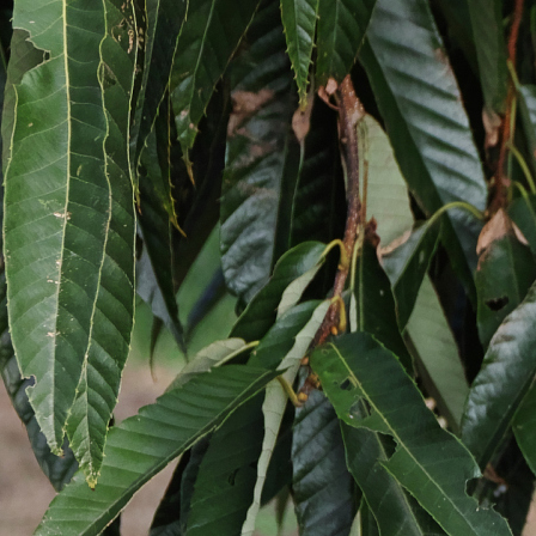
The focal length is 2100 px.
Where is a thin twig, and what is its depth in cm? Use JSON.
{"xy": [352, 188], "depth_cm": 53.8}
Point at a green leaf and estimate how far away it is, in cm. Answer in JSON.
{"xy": [73, 203], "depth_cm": 43.5}
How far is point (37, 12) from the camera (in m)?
0.443
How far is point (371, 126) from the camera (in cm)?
55.2
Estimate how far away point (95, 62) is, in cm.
44.3
